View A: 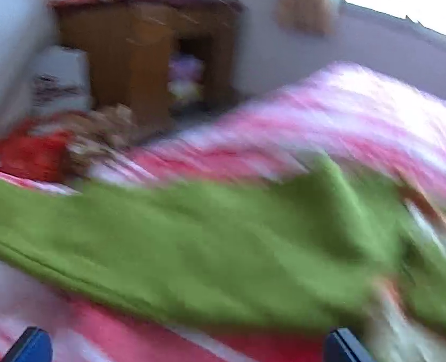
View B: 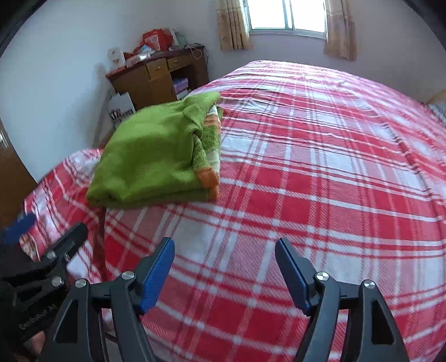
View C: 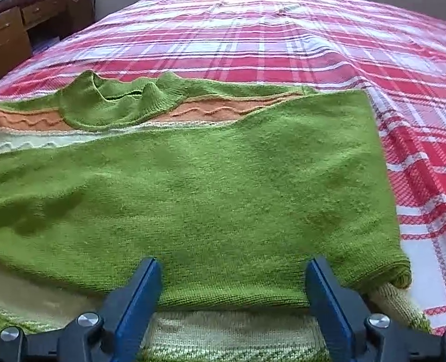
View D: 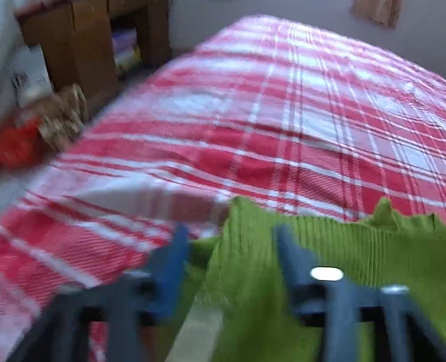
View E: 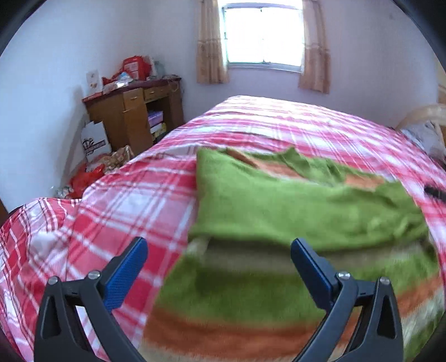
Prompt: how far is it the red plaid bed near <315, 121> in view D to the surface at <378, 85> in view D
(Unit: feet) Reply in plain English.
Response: Going straight from the red plaid bed near <315, 121> in view D to the surface at <378, 85> in view D covers 1.1ft.

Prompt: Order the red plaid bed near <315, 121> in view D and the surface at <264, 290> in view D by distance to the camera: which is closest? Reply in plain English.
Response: Of the surface at <264, 290> in view D and the red plaid bed near <315, 121> in view D, the one nearer the lens is the surface at <264, 290> in view D.

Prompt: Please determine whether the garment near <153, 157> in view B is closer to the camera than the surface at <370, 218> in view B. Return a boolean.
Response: False

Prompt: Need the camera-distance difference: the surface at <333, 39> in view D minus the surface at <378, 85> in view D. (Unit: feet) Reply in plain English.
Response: Compared with the surface at <378, 85> in view D, the surface at <333, 39> in view D is farther from the lens by 1.0ft.

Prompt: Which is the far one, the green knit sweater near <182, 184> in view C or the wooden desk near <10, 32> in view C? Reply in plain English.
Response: Between the green knit sweater near <182, 184> in view C and the wooden desk near <10, 32> in view C, the one lying at greater depth is the wooden desk.

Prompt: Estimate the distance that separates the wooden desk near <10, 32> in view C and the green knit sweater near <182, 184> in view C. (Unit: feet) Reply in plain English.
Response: The vector from the wooden desk near <10, 32> in view C to the green knit sweater near <182, 184> in view C has a length of 5.5ft.

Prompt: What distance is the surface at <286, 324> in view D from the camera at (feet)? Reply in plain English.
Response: Seen from the camera, the surface at <286, 324> in view D lies at a depth of 0.4ft.

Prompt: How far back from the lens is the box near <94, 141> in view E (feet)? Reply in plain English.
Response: The scene depth at the box near <94, 141> in view E is 4.2ft.

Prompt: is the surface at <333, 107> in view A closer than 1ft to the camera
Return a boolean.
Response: False

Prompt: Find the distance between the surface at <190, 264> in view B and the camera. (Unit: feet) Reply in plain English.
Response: Along the camera's viewing axis, the surface at <190, 264> in view B is 0.5ft out.

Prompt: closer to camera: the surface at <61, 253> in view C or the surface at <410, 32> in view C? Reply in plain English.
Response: Depth-wise, of the surface at <61, 253> in view C and the surface at <410, 32> in view C, the nearer is the surface at <61, 253> in view C.

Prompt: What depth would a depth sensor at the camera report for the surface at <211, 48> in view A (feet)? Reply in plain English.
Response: The distance between the lens and the surface at <211, 48> in view A is 6.4ft.

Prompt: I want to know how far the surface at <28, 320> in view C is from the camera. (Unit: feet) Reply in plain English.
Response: Measured from the camera, the surface at <28, 320> in view C is 0.3ft away.

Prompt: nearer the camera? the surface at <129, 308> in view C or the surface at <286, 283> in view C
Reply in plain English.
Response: Of the surface at <129, 308> in view C and the surface at <286, 283> in view C, the lower depth value goes to the surface at <129, 308> in view C.

